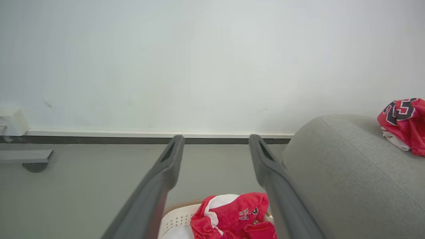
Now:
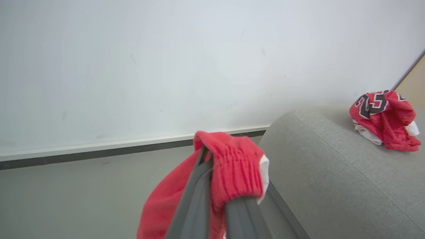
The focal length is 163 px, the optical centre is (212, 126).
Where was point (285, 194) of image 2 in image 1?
[309, 193]
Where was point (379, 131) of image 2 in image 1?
[407, 137]
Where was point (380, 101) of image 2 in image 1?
[406, 108]
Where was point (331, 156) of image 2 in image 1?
[355, 156]
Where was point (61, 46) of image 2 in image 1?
[136, 52]
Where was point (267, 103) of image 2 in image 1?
[298, 112]
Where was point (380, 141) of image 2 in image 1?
[407, 147]
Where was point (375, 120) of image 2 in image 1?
[402, 127]
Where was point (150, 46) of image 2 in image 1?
[199, 54]
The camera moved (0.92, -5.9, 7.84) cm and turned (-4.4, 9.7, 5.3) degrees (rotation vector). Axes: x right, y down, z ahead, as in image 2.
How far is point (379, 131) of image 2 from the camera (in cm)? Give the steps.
Same point in image 1: (407, 137)
Lens distortion: too large to triangulate
Estimated depth ≈ 38.6 cm
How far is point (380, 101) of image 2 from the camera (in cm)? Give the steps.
Same point in image 1: (406, 108)
Lens distortion: too large to triangulate
Estimated depth ≈ 36.4 cm
